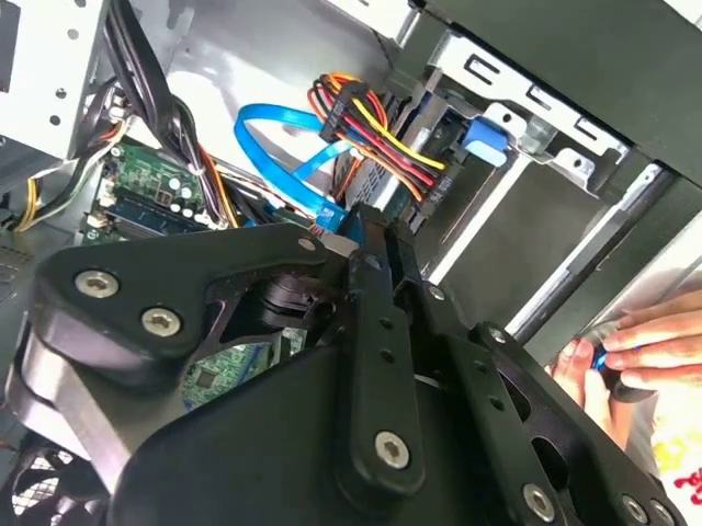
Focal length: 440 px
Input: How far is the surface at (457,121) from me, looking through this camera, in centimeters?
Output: 16.9cm
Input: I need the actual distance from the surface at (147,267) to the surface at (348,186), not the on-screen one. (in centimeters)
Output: 18.7cm
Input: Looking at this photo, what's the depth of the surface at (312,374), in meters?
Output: 0.079m
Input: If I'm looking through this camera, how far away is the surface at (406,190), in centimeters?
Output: 18.2cm
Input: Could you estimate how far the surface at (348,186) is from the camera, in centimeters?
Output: 25.6cm
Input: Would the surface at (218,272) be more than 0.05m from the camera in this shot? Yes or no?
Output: yes
